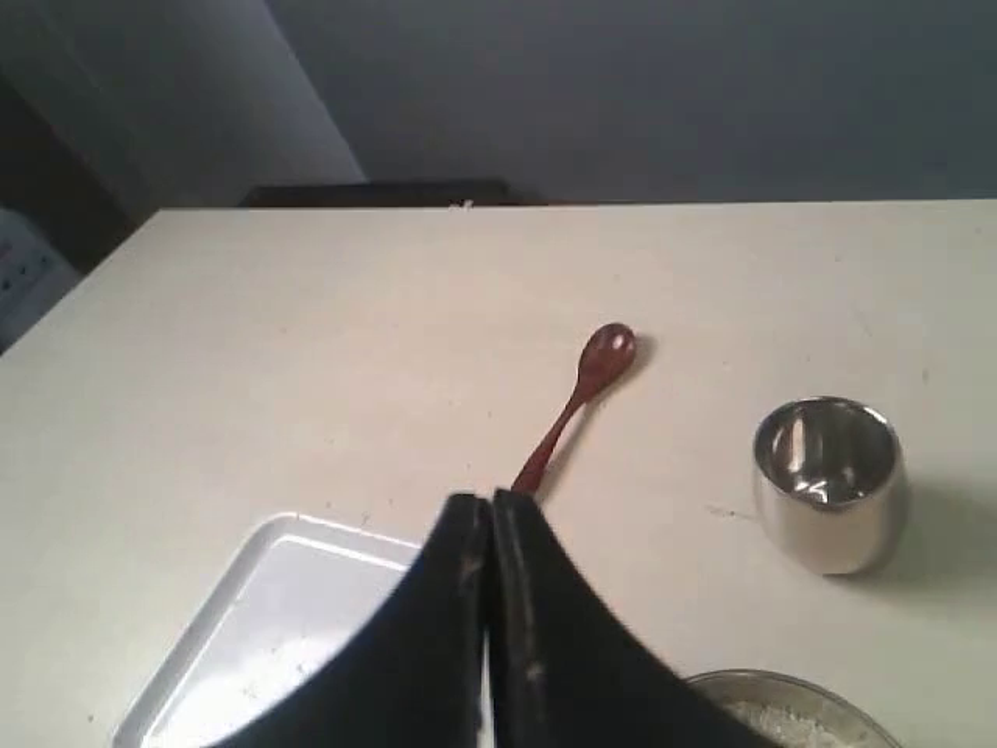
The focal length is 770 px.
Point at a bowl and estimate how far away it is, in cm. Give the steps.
Pixel: (832, 494)
Opposite edges: (831, 398), (831, 574)
Size in the image = 574 - 398 = 176 px
Real size ~ 8.9 cm
Depth = focal length * real size / size in the image = 770 * 8.9 / 176 = 38.9 cm
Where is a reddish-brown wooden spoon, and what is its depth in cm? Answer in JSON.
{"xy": [611, 349], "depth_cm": 57.2}
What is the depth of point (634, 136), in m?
0.921
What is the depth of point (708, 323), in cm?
57.8
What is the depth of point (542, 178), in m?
1.050
